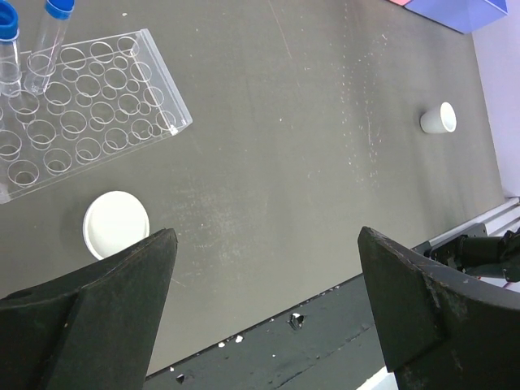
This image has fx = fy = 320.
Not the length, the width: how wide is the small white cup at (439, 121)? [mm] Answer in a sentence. It's about 54 mm across.
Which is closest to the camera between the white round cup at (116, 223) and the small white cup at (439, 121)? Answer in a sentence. The nearer one is the white round cup.
